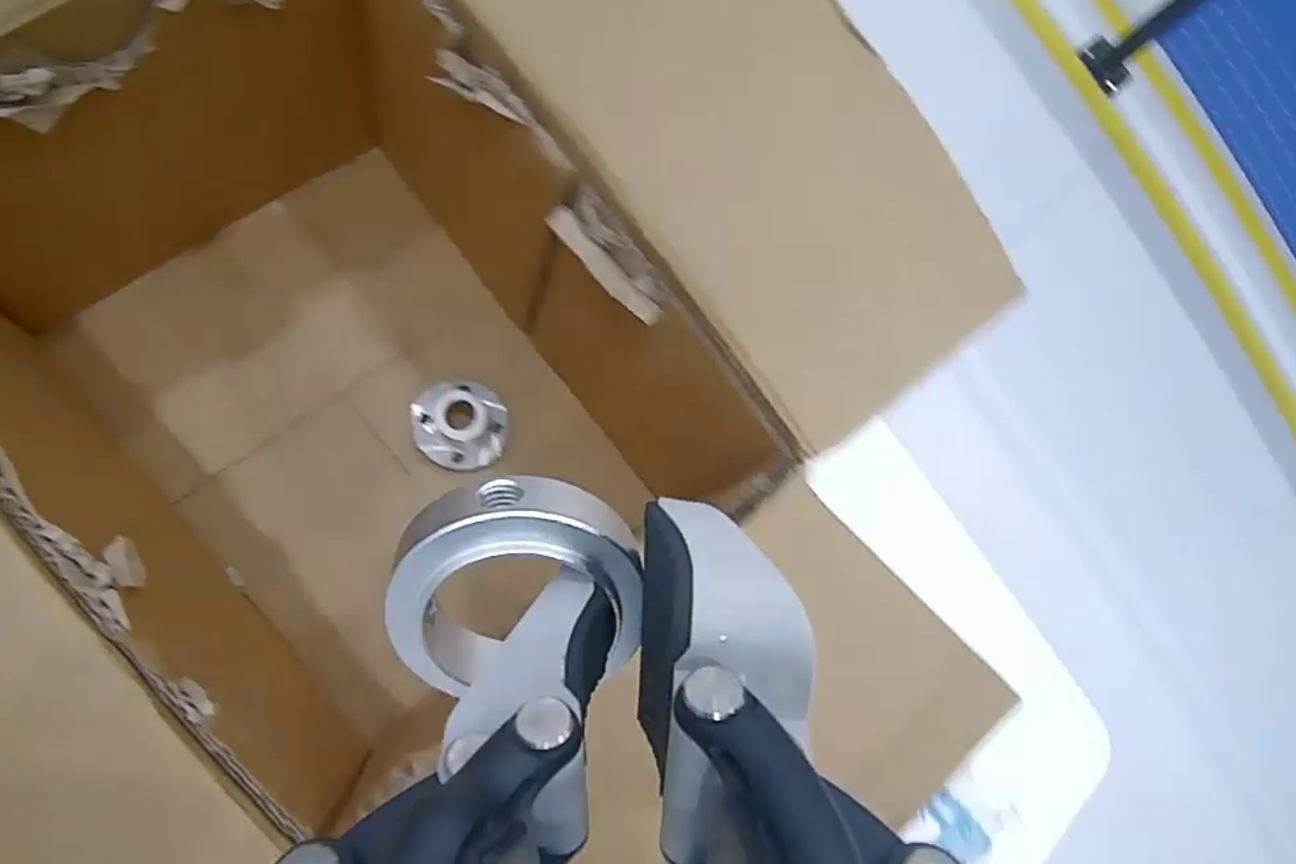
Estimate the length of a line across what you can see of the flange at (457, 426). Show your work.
Actual size ~ 5.5 cm
Edges: (411, 430), (509, 423)
Size in pixels = sqrt((509 - 411)**2 + (430 - 423)**2) = 98 px
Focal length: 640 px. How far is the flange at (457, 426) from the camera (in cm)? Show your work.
Distance = focal length * actual size / size in pixels = 640 * 5.5 / 98 = 35.9 cm
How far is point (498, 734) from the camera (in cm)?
8.5
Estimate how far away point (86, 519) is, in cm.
22.4
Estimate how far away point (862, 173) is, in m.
0.258
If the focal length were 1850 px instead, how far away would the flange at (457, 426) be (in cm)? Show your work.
Distance = focal length * actual size / size in pixels = 1850 * 5.5 / 98 = 103.8 cm
